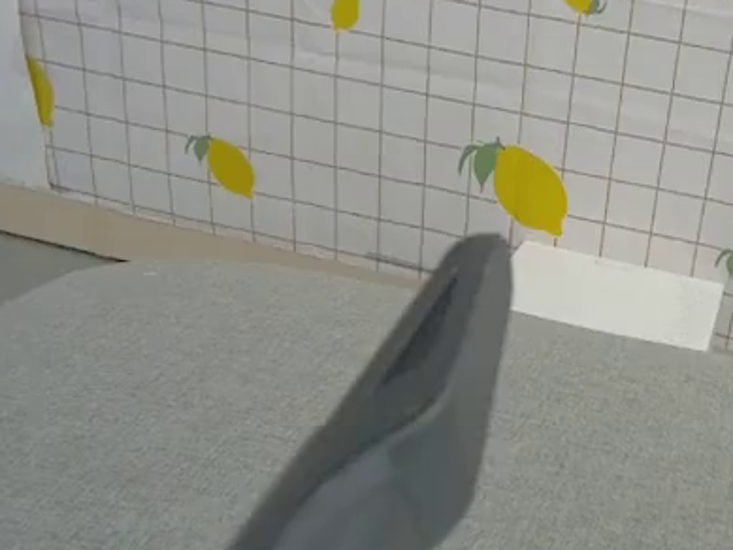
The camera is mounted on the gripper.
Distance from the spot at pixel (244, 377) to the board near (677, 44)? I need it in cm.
58.6 centimeters
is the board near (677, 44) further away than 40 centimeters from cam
yes
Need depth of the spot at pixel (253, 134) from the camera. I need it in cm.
109.7 centimeters
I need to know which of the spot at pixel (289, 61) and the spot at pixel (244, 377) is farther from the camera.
the spot at pixel (289, 61)
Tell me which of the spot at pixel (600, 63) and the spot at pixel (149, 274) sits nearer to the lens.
the spot at pixel (149, 274)
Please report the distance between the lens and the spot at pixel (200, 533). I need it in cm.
34.2 centimeters
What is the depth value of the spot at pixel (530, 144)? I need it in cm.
95.0 centimeters
